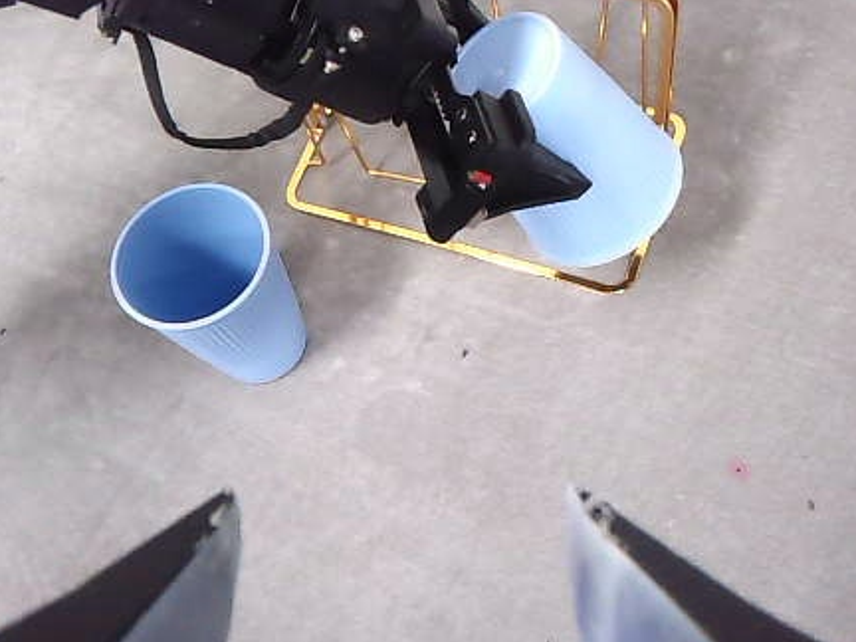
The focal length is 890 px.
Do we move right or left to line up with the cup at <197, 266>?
left
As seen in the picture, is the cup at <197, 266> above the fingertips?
yes
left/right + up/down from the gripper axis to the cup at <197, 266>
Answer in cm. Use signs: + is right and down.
[-12.4, 7.0]
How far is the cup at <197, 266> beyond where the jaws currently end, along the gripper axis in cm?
38.0
